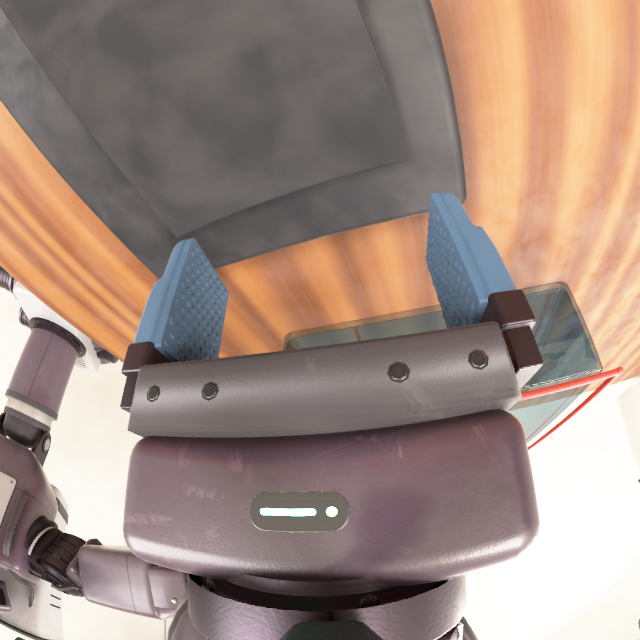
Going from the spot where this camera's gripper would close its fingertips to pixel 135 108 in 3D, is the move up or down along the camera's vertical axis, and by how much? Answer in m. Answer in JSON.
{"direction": "up", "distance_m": 0.067}

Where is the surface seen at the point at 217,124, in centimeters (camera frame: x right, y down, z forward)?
(-4.6, -8.8, 11.6)

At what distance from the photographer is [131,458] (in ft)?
0.204

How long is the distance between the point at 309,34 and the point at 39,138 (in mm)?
160

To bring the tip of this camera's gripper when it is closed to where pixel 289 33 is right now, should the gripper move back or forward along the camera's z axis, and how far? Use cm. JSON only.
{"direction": "back", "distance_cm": 4.5}

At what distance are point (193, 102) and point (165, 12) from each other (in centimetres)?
4.6

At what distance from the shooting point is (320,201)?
15.6cm

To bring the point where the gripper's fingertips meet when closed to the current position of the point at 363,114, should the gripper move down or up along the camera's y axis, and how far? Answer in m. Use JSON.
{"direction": "up", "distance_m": 0.057}

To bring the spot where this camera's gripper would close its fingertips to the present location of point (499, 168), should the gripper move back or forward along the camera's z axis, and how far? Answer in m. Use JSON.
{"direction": "forward", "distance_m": 0.021}

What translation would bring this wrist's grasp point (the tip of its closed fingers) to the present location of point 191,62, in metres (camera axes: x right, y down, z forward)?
(-0.051, -0.075, -0.038)

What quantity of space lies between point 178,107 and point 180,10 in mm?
46

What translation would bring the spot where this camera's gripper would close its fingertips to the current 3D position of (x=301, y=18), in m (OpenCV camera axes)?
(-0.005, -0.082, -0.050)

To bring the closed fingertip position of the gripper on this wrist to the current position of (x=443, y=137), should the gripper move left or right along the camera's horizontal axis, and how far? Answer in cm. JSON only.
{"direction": "right", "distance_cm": 5.9}

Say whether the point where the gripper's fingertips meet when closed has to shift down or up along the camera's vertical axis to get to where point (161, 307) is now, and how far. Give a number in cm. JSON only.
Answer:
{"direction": "down", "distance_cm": 2.7}

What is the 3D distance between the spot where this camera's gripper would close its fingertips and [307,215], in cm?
4.5

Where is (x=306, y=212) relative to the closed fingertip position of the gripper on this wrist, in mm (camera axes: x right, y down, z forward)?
(-5, -28, 35)

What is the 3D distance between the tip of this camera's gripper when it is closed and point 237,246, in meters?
0.076

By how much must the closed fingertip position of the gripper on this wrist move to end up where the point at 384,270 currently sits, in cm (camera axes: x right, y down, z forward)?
(5.0, -0.6, 10.1)

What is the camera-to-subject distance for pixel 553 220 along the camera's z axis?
172 mm

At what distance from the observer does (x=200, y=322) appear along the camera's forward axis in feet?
0.387
